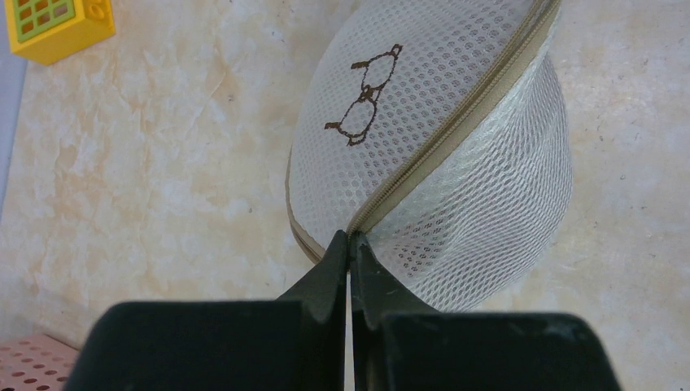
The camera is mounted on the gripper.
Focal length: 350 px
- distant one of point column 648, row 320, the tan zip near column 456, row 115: Point column 648, row 320.
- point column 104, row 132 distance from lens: 0.349 meters.
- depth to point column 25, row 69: 0.384 meters.
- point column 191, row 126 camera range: 0.320 meters.
